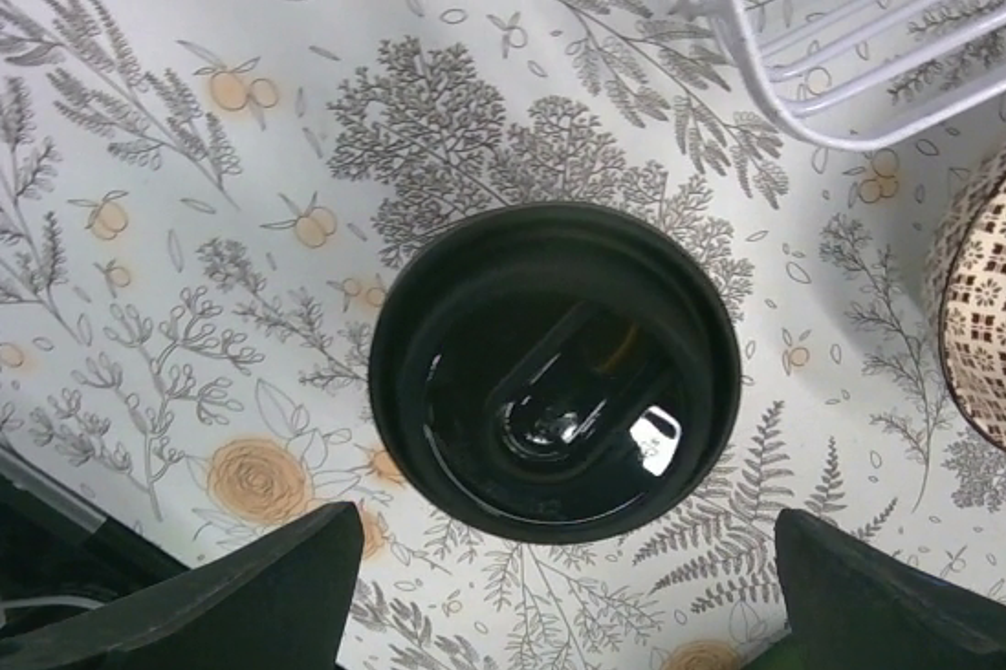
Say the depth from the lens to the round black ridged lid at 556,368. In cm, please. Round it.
16 cm
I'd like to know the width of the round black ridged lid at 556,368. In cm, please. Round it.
9 cm
